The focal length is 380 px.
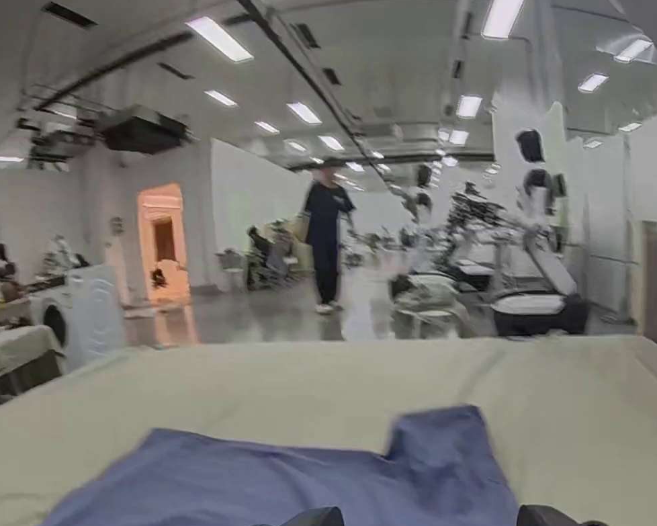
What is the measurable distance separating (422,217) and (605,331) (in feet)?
7.132

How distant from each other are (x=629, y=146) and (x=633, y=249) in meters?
0.944

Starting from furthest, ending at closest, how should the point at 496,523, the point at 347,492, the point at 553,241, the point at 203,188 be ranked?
the point at 203,188, the point at 553,241, the point at 347,492, the point at 496,523

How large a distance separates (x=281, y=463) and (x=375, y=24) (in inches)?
308.64

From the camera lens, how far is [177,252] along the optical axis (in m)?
7.816

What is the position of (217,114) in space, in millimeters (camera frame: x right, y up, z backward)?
(-2697, 3526, -8645)

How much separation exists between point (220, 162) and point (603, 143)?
6654 millimetres

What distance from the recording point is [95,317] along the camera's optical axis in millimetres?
2694

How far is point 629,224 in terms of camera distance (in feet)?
8.745

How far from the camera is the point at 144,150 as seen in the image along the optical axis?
729.8 centimetres

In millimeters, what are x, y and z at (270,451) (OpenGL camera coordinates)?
(-101, -281, -542)

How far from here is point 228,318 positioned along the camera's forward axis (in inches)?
204.09

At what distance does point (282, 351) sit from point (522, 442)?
0.810m

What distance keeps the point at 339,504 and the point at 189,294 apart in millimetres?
7853

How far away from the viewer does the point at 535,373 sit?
733 mm

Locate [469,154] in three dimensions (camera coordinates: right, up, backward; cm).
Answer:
(305.1, 257.6, -818.8)

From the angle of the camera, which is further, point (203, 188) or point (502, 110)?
point (203, 188)

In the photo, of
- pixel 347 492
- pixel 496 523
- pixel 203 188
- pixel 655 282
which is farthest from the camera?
pixel 203 188

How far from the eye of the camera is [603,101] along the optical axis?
7.043m

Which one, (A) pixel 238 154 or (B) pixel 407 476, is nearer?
(B) pixel 407 476

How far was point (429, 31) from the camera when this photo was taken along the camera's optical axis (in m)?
6.591

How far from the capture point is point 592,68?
6.303 meters

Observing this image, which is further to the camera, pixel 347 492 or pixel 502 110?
pixel 502 110
